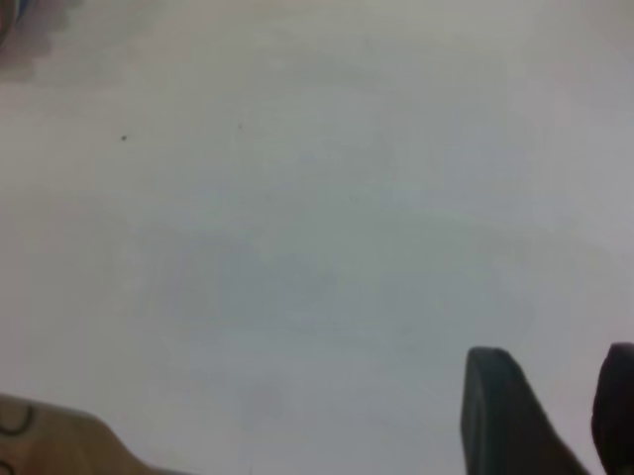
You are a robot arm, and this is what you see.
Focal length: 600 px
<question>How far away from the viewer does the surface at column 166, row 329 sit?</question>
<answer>46.1 cm.</answer>
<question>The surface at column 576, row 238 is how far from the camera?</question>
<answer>50.2 cm.</answer>
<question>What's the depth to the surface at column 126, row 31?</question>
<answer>63.0 cm.</answer>
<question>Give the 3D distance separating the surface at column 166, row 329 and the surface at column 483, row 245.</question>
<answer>26.3 cm.</answer>
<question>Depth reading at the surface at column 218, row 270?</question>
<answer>48.7 cm.</answer>
